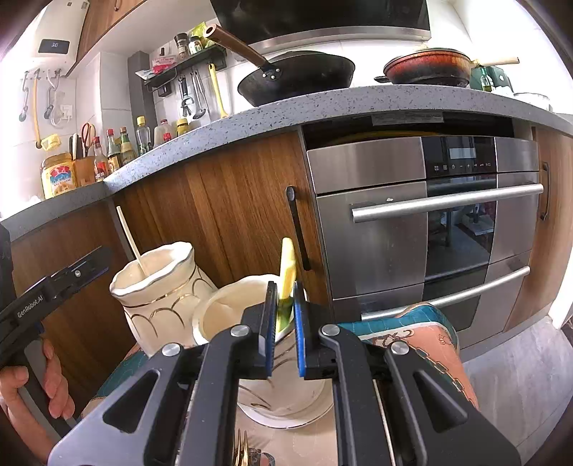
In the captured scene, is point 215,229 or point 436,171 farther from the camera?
point 215,229

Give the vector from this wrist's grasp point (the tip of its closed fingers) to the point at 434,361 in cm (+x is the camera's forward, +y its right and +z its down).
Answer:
(2.3, 14.8, 8.8)

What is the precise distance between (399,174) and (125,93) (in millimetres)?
1220

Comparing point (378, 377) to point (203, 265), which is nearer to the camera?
point (378, 377)

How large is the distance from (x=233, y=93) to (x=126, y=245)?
0.74 meters

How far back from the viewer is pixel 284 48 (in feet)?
2.23

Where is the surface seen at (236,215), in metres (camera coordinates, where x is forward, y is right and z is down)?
(0.386, -0.083, -0.035)

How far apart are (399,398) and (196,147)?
0.38 metres

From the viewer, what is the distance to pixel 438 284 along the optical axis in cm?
38.1

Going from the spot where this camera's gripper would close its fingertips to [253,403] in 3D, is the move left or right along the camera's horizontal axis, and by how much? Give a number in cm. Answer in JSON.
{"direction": "left", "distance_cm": 2.1}

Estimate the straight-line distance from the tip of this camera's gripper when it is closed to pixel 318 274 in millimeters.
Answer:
289

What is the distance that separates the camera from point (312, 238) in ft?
1.25

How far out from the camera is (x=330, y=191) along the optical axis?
35.0cm

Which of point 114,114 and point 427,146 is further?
point 114,114

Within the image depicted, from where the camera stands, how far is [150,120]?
0.83 metres

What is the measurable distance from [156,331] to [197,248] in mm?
312

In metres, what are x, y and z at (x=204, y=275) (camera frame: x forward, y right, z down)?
(0.180, -0.069, 0.034)

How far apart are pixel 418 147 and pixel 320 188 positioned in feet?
0.61

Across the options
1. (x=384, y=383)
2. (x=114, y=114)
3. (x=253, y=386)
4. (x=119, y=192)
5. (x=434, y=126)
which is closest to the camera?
(x=384, y=383)

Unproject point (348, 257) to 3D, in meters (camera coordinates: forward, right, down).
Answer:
(0.386, 0.118, 0.040)

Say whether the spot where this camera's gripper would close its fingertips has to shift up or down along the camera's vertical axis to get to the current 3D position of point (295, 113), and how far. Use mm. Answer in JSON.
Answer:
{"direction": "up", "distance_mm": 211}

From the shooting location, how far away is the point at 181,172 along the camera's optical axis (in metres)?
0.37

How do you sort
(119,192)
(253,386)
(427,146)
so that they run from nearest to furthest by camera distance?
1. (253,386)
2. (427,146)
3. (119,192)

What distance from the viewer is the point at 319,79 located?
0.45 metres

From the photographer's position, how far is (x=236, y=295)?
0.540 ft

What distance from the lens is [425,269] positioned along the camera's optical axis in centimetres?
37.2

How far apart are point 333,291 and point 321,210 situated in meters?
0.17
